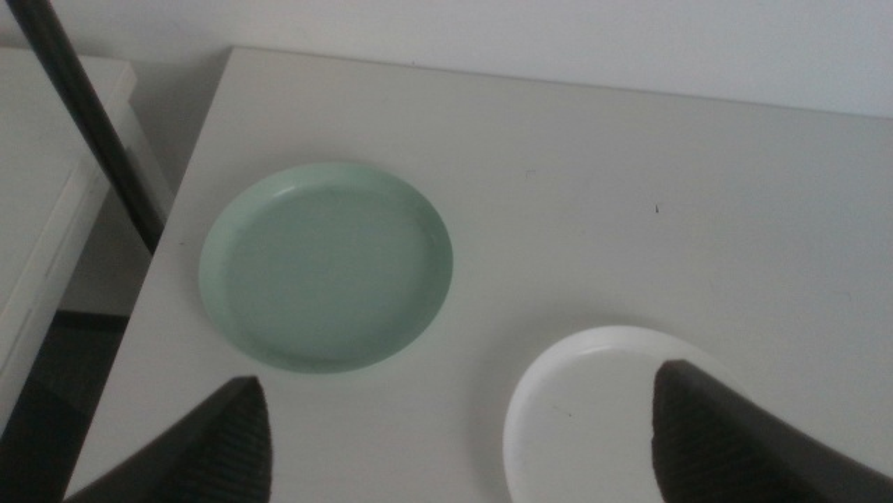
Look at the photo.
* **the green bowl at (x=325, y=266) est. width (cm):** 18.5
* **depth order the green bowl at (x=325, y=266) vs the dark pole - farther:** green bowl
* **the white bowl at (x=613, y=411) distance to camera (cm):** 44.0
